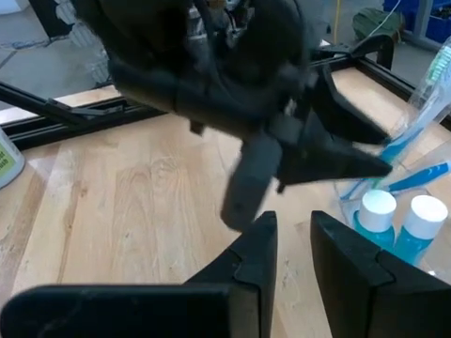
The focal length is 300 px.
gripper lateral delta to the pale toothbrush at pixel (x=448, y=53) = right by 9.6 cm
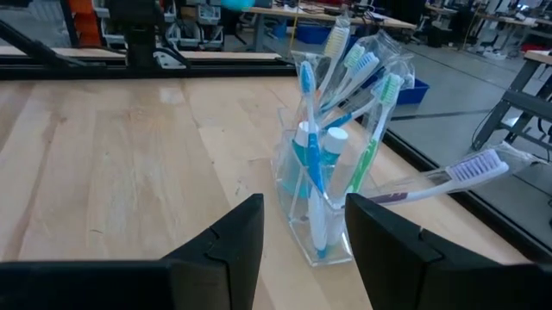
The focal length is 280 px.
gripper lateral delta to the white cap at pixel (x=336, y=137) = right by 5.0 cm
